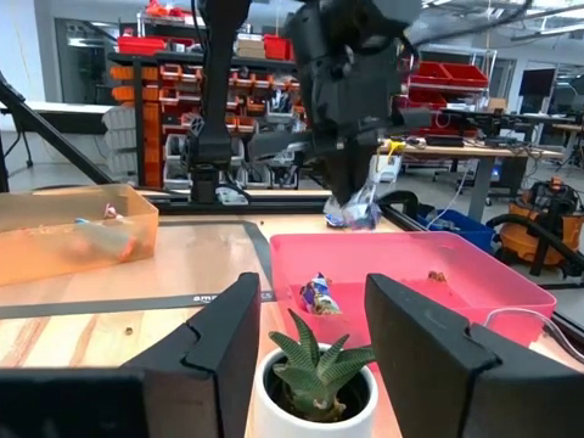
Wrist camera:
### Looking at this photo, is point (527,326) or point (555,262) farther from where the picture was taken?
Point (555,262).

### Which of point (544,83) and point (577,150) is at the greater distance from the camera?
Point (577,150).

### Estimate the distance from the camera to point (21,354).
0.34 m.

### quick check: point (506,146) or point (100,44) closer to cam?
Point (506,146).

### Could you tell me how far apart point (100,44) and point (544,83) really are?
4.52 m.

